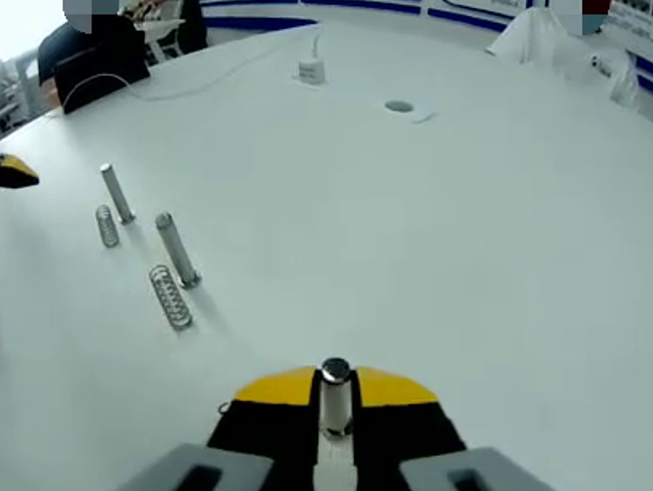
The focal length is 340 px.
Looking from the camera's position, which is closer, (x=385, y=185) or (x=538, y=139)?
(x=385, y=185)

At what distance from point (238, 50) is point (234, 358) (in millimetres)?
808

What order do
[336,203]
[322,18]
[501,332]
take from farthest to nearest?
[322,18], [336,203], [501,332]

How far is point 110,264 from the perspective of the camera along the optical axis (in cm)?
23.8

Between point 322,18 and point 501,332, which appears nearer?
point 501,332

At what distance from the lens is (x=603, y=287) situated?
0.20 m

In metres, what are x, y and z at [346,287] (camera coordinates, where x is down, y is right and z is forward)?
(0.028, 0.013, 0.224)

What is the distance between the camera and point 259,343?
0.20m

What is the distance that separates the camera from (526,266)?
228 millimetres

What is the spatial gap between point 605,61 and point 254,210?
48.50 inches

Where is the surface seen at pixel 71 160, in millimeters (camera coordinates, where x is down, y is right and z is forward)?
(-111, -370, 377)

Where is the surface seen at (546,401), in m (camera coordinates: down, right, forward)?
(0.096, 0.126, 0.153)

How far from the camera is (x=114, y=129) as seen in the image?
1.426 ft

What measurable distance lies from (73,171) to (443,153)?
1.529 ft

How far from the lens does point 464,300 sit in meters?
0.21

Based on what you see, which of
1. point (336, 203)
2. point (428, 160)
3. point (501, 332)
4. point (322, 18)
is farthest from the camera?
point (322, 18)

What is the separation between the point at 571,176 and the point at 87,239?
1.703ft

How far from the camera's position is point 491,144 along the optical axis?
1.201 feet

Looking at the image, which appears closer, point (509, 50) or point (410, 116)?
point (410, 116)

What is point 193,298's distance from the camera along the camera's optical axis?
218 mm

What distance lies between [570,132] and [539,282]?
0.35 metres

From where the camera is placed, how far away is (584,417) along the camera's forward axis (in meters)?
0.14

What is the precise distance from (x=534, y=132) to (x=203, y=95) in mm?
524
